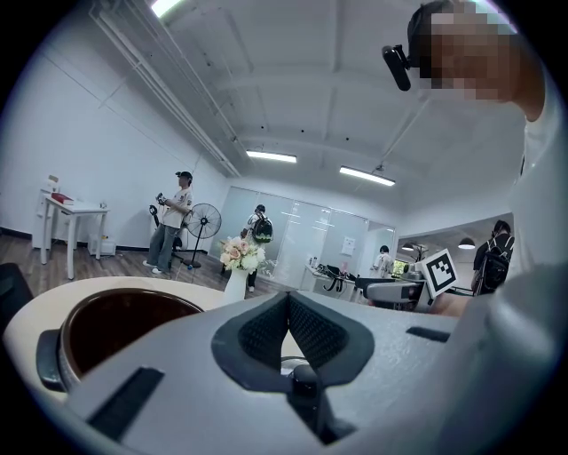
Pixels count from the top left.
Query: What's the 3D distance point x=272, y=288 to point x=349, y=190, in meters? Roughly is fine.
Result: 3.50 m
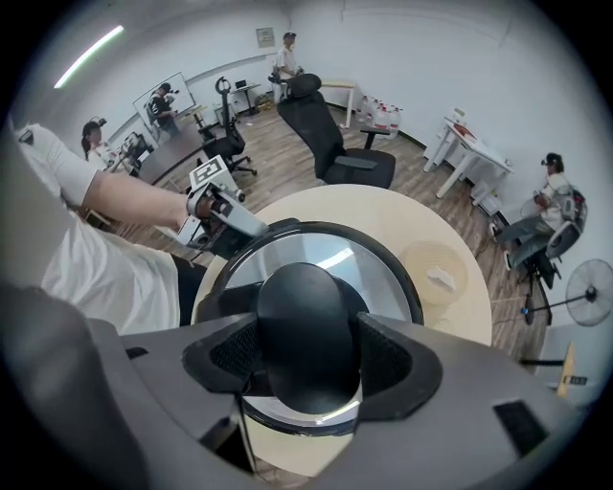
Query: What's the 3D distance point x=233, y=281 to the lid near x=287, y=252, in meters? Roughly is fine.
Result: 0.08 m
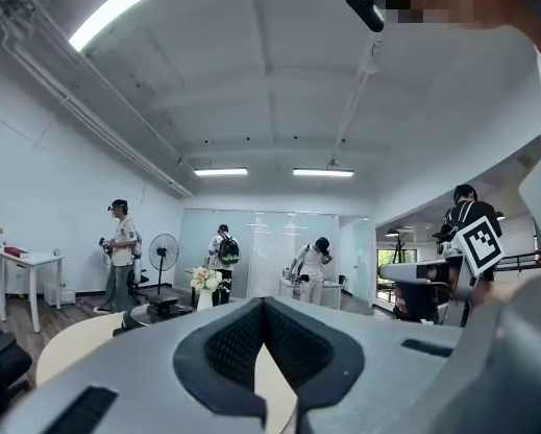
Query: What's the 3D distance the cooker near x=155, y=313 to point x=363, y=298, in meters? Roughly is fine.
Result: 5.02 m
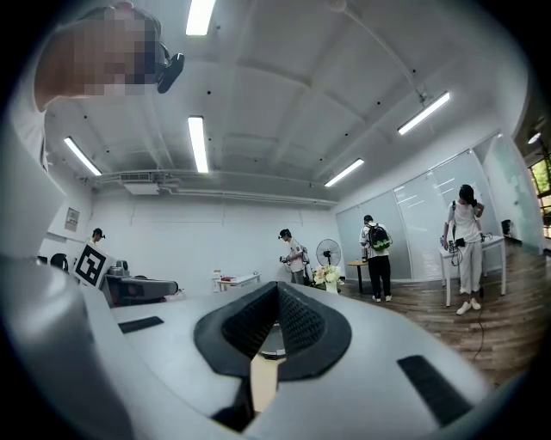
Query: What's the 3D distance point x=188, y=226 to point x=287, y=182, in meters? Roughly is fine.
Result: 3.29 m
